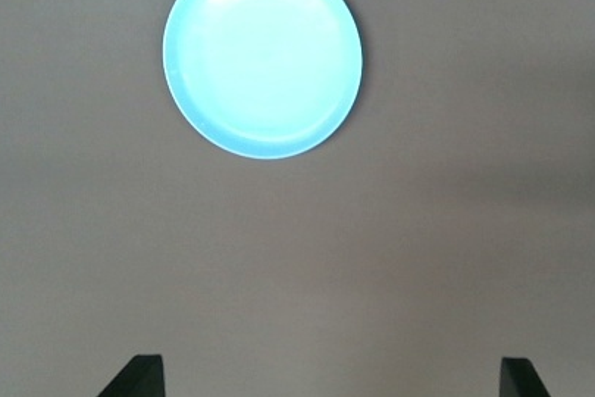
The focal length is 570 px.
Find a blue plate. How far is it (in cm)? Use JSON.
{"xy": [263, 53], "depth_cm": 53.1}
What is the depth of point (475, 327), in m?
0.608
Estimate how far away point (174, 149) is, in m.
0.569
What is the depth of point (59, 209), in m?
0.595
